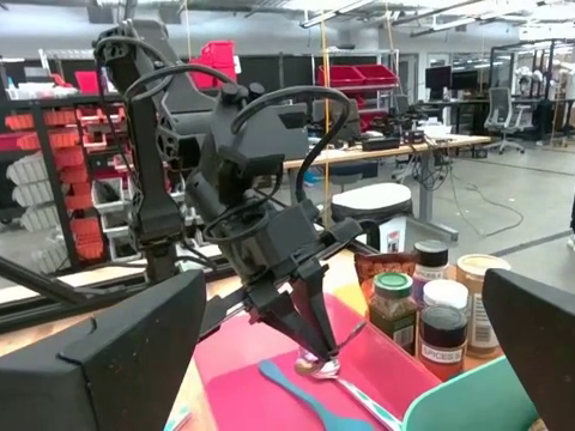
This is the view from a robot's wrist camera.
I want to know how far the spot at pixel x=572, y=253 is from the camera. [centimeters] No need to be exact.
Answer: about 256cm
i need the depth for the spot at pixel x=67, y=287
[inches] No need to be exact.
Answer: about 25in
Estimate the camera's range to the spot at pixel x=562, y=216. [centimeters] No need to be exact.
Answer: about 325cm
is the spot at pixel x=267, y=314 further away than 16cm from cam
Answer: yes
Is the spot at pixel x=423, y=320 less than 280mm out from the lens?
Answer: no
